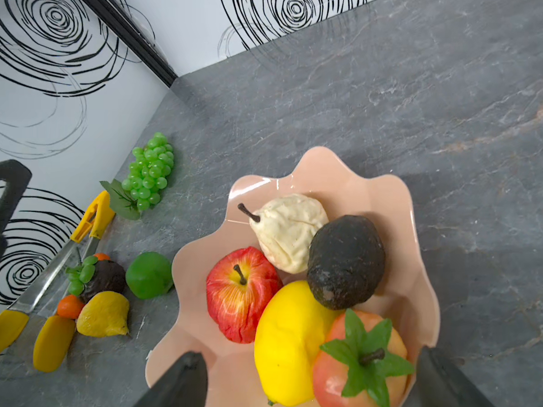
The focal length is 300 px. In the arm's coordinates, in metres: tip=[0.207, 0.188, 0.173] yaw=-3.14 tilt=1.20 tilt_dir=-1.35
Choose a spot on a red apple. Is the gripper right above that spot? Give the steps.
Red apple: pixel (240, 292)
Going straight down, the gripper lands at: (387, 395)
Gap right in the image ≈ -0.111 m
Gap up in the image ≈ 0.072 m
Image right, in the arm's axes = (cos(yaw), sin(yaw)) = (cos(-3.14), sin(-3.14)) = (-1.000, -0.002)
Image up, in the arm's axes = (-sin(yaw), cos(yaw)) = (0.002, -1.000)
Move = gap right × image right + gap up × image up = -0.111 × (-1.000, -0.002) + 0.072 × (0.002, -1.000) = (0.111, -0.072) m
New position = tip + move = (0.207, 0.188) + (0.111, -0.072) = (0.318, 0.116) m
Distance to move = √(0.111² + (-0.072)²) = 0.132 m
Lined up (within 0.02 m)? 0.132 ≥ 0.02, so no
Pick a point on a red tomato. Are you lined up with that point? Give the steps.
Red tomato: pixel (360, 372)
Going straight down, the gripper lands at: (387, 395)
Gap right in the image ≈ -0.011 m
Gap up in the image ≈ 0.009 m
Image right, in the arm's axes = (cos(yaw), sin(yaw)) = (cos(-3.14), sin(-3.14)) = (-1.000, -0.002)
Image up, in the arm's axes = (-sin(yaw), cos(yaw)) = (0.002, -1.000)
Move = gap right × image right + gap up × image up = -0.011 × (-1.000, -0.002) + 0.009 × (0.002, -1.000) = (0.011, -0.009) m
New position = tip + move = (0.207, 0.188) + (0.011, -0.009) = (0.218, 0.179) m
Distance to move = √(0.011² + (-0.009)²) = 0.014 m
Lined up (within 0.02 m)? 0.014 < 0.02, so yes
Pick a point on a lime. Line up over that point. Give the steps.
Lime: pixel (149, 276)
Going straight down, the gripper lands at: (387, 395)
Gap right in the image ≈ -0.289 m
Gap up in the image ≈ 0.137 m
Image right, in the arm's axes = (cos(yaw), sin(yaw)) = (cos(-3.14), sin(-3.14)) = (-1.000, -0.002)
Image up, in the arm's axes = (-sin(yaw), cos(yaw)) = (0.002, -1.000)
Move = gap right × image right + gap up × image up = -0.289 × (-1.000, -0.002) + 0.137 × (0.002, -1.000) = (0.289, -0.136) m
New position = tip + move = (0.207, 0.188) + (0.289, -0.136) = (0.496, 0.052) m
Distance to move = √(0.289² + (-0.136)²) = 0.319 m
Lined up before the move (within 0.02 m)? 0.319 ≥ 0.02, so no
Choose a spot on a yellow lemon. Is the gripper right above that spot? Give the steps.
Yellow lemon: pixel (290, 343)
Going straight down, the gripper lands at: (387, 395)
Gap right in the image ≈ -0.072 m
Gap up in the image ≈ 0.035 m
Image right, in the arm's axes = (cos(yaw), sin(yaw)) = (cos(-3.14), sin(-3.14)) = (-1.000, -0.002)
Image up, in the arm's axes = (-sin(yaw), cos(yaw)) = (0.002, -1.000)
Move = gap right × image right + gap up × image up = -0.072 × (-1.000, -0.002) + 0.035 × (0.002, -1.000) = (0.072, -0.035) m
New position = tip + move = (0.207, 0.188) + (0.072, -0.035) = (0.279, 0.153) m
Distance to move = √(0.072² + (-0.035)²) = 0.080 m
Lined up (within 0.02 m)? 0.080 ≥ 0.02, so no
